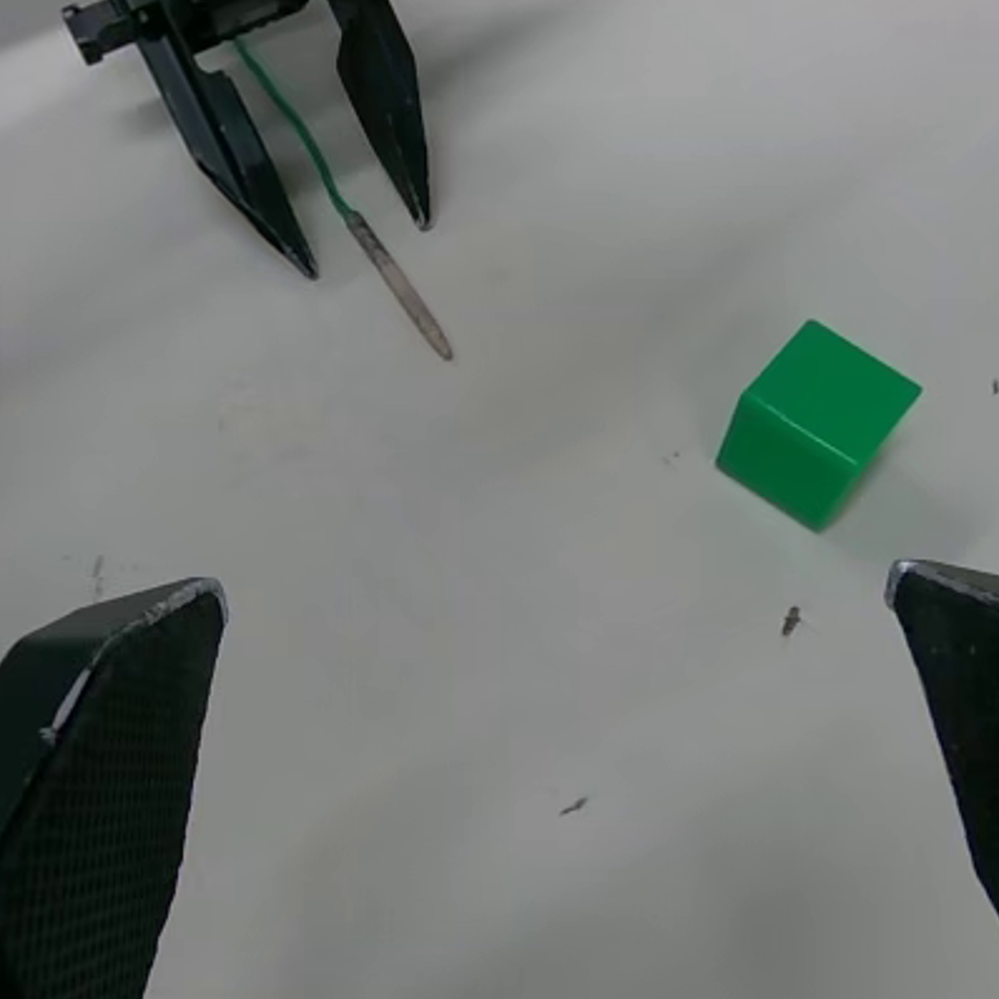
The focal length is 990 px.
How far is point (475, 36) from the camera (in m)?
0.301
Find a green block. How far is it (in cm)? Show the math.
Pixel: (817, 422)
Opposite edges: (761, 498), (860, 349)
Span in the image = sqrt((860 - 761)**2 + (498 - 349)**2) = 179 px
Physical span ~ 3.8 cm
Distance = focal length * physical span / span in the image = 990 * 3.8 / 179 = 21.0 cm
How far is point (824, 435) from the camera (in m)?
0.202
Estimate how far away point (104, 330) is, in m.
0.255
